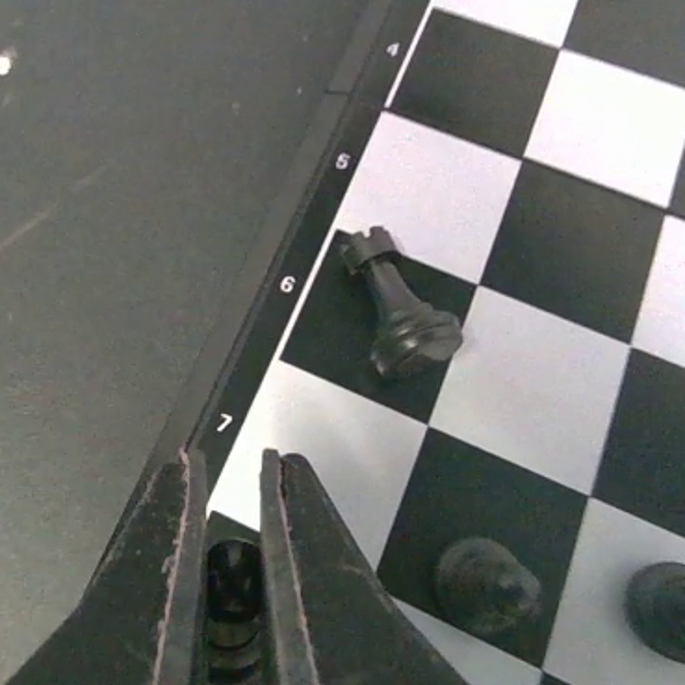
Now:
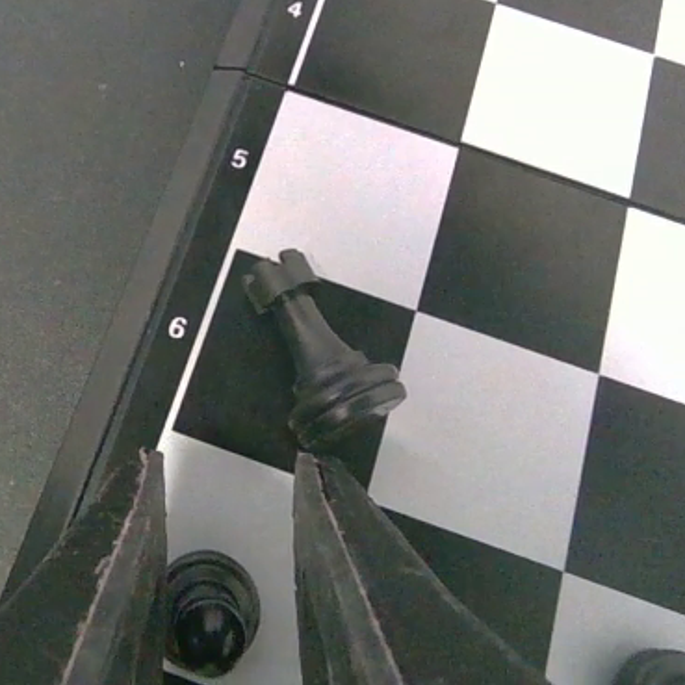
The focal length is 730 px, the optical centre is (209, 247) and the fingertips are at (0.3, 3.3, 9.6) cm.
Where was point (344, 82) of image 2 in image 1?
[430, 106]
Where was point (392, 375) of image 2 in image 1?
[452, 321]
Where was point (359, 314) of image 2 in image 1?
[431, 284]
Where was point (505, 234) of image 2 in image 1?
[557, 231]
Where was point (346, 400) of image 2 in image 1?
[414, 333]
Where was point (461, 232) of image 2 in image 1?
[519, 227]
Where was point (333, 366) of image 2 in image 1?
[405, 311]
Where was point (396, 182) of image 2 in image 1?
[469, 185]
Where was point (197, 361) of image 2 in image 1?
[301, 309]
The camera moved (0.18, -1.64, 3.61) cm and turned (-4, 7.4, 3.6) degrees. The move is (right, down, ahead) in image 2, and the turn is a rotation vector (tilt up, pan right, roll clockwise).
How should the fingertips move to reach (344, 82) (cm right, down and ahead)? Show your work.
Match in image 1: (430, 106)
Lens distortion: small
Corrected for the turn = (430, 106) rotated by (4, -7.4, -3.6) degrees = (323, 47)
Shift in y = 47 - 82 = -35 px
Pixels from centre = 47 - 247 = -200 px
Depth = (focal length * move down - pixels from centre * move ahead) / shift = (730 * (-1.64) - (-200) * 3.61) / (-35) = (-1197.2 - (-722)) / (-35) = -475.2 / (-35) = 13.6 cm
Right of the camera = (x - centre x) * depth / focal length = (344 - 209) * 13.6 / 730 = 2.5 cm
Down from the camera = (y - centre y) * depth / focal length = (82 - 247) * 13.6 / 730 = -3.1 cm
Offset = (right, down, depth) - fingertips = (2.5, -3.1, 13.6) - (0.3, 3.3, 9.6) = (2.2, -6.4, 4.0) cm
Would closing now pinch that exact spot? no
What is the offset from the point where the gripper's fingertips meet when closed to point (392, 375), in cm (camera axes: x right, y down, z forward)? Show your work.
Match in image 1: (452, 321)
Lens distortion: small
Corrected for the turn = (452, 321) rotated by (4, -7.4, -3.6) degrees = (353, 256)
Shift in y = 256 - 375 = -119 px
Pixels from centre = 256 - 247 = 9 px
Depth = (focal length * move down - pixels from centre * move ahead) / shift = (730 * (-1.64) - 9 * 3.61) / (-119) = (-1197.2 - 32.49) / (-119) = -1229.69 / (-119) = 10.3 cm
Right of the camera = (x - centre x) * depth / focal length = (392 - 209) * 10.3 / 730 = 2.6 cm
Down from the camera = (y - centre y) * depth / focal length = (375 - 247) * 10.3 / 730 = 1.8 cm
Offset = (right, down, depth) - fingertips = (2.6, 1.8, 10.3) - (0.3, 3.3, 9.6) = (2.3, -1.5, 0.7) cm
Would closing now pinch that exact spot? maybe
